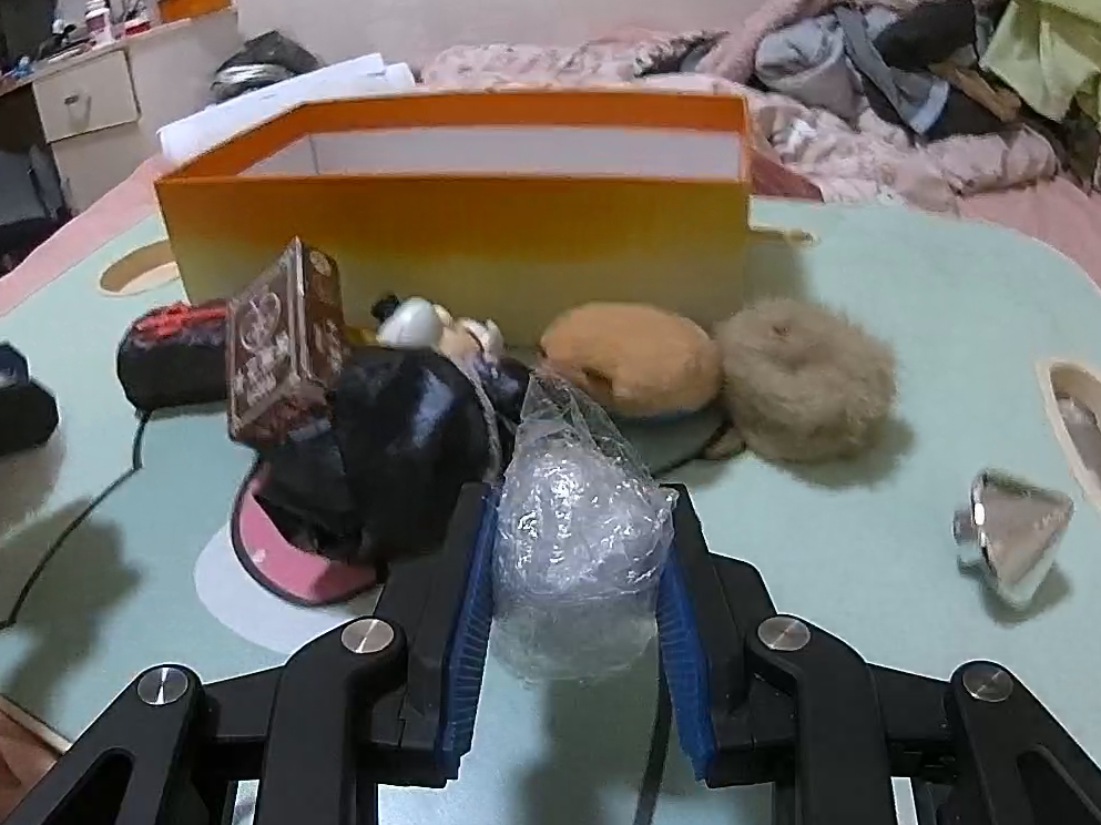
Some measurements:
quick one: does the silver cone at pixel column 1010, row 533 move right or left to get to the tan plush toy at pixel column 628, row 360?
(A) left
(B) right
A
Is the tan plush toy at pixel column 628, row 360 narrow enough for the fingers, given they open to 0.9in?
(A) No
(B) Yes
A
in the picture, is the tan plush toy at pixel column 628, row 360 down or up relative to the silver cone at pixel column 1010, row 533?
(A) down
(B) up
B
